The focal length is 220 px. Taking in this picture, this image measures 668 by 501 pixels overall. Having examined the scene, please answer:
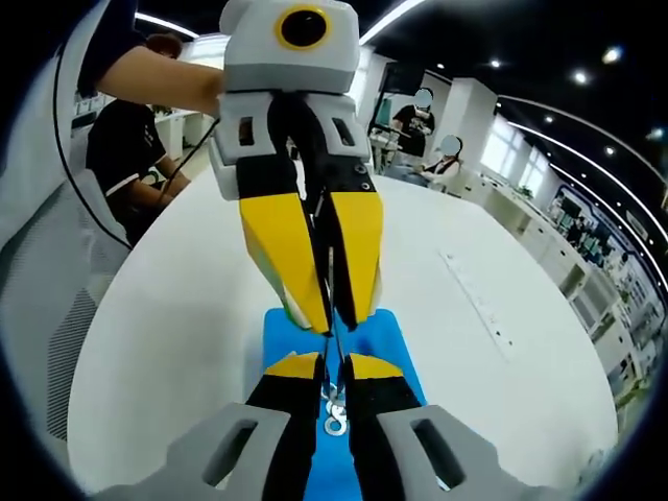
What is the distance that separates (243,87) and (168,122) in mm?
3437

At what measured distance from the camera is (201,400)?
139mm

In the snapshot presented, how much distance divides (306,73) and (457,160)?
2534mm

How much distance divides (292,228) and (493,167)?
5766mm

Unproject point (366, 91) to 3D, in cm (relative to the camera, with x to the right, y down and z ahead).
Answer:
(58.2, -311.8, 331.3)

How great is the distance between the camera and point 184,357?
0.536ft

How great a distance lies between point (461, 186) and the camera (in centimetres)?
344.8

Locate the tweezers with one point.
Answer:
(334,351)

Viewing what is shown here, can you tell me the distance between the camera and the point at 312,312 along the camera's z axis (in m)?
0.06

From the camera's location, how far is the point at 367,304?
69 mm

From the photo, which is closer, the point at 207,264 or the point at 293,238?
the point at 293,238

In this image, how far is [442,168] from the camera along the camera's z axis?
2.05 meters

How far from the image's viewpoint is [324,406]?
0.17 meters

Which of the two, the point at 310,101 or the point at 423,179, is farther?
the point at 423,179

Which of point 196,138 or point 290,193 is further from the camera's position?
point 196,138

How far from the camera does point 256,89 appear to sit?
90 millimetres

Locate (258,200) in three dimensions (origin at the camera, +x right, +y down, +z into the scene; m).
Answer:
(-0.026, -0.018, 0.069)

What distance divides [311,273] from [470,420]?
26.4 cm
